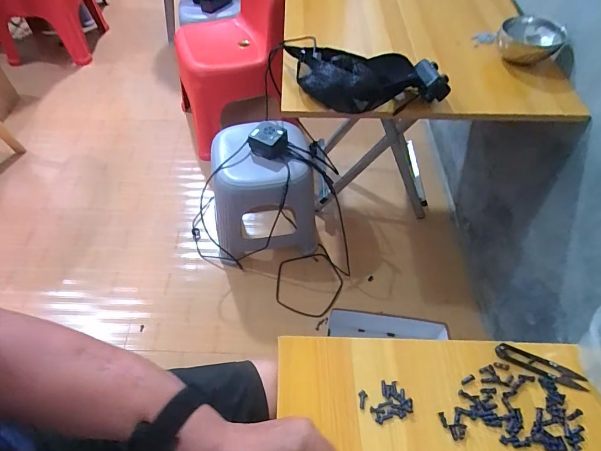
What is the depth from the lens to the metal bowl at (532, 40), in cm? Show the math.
Opposite edges: (497, 39), (567, 39)
Real size parallel to the image plane: about 14.7 cm
Size in pixels = 567 - 497 = 70 px
Focal length: about 360 px
Depth = focal length * real size / size in pixels = 360 * 14.7 / 70 = 75.6 cm
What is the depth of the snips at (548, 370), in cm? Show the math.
Opposite edges: (495, 348), (588, 386)
Real size parallel to the image plane: about 12.1 cm
Size in pixels = sqrt((588 - 495)^2 + (386 - 348)^2) = 100 px
Depth = focal length * real size / size in pixels = 360 * 12.1 / 100 = 43.6 cm
